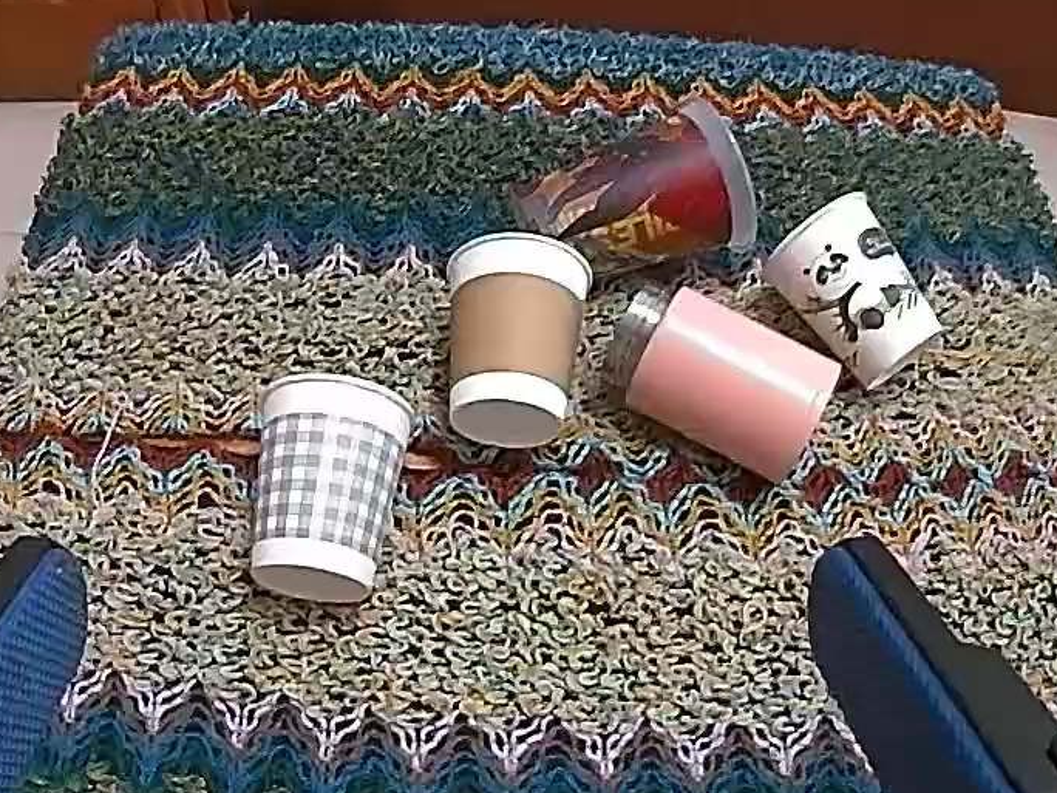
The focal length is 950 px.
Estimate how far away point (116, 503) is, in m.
0.442
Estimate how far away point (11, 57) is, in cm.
147.2
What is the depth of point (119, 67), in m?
0.633
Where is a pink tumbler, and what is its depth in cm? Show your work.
Location: (722, 382)
Opposite edges: (615, 326), (819, 429)
Size in pixels = √((819 − 615)² + (429 − 326)²) = 229 px
Real size ≈ 10.6 cm
Distance from the camera = focal length × real size ÷ size in pixels = 950 × 10.6 ÷ 229 = 44.0 cm
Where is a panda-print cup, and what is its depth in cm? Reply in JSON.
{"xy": [853, 285], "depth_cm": 44.6}
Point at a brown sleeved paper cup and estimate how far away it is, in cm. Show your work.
Location: (513, 339)
Opposite edges: (518, 232), (518, 449)
Size in pixels = 449 − 232 = 217 px
Real size ≈ 10.0 cm
Distance from the camera = focal length × real size ÷ size in pixels = 950 × 10.0 ÷ 217 = 43.8 cm
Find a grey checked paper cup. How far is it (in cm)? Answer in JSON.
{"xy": [323, 483], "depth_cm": 38.5}
